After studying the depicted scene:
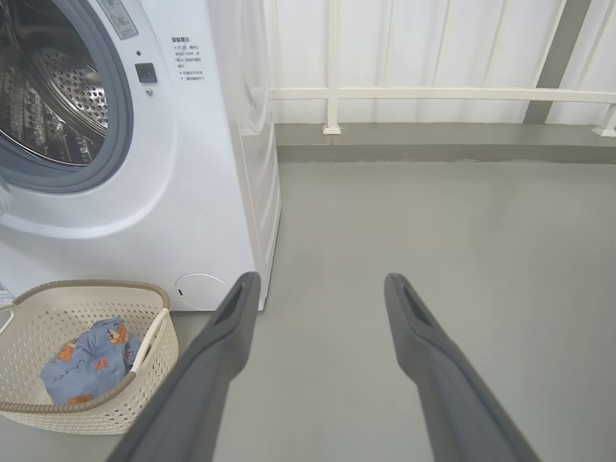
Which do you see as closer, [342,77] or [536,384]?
[536,384]

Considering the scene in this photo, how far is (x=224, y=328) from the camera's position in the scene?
0.078 m

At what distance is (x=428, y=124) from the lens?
55.23 inches

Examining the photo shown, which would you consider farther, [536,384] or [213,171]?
[536,384]

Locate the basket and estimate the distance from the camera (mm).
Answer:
(63, 410), 375 mm

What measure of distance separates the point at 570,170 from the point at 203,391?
58.94 inches

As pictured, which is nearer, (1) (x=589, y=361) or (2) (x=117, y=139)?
(2) (x=117, y=139)

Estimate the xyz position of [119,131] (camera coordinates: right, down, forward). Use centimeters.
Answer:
(-26.1, -13.6, 44.7)

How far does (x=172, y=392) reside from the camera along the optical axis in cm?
6.1

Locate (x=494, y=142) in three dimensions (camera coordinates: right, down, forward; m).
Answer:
(0.709, -0.339, 1.218)

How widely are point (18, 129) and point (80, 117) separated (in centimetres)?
12.0

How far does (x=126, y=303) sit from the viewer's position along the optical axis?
57.9 centimetres

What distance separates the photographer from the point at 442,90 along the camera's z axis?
1231 mm

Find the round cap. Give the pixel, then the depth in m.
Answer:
[201,291], 0.609 m

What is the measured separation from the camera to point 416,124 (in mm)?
1409

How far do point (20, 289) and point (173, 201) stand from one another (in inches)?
16.79

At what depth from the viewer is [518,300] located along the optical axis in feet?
2.207

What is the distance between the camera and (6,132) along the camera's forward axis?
0.542 m

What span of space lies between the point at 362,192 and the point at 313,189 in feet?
0.545
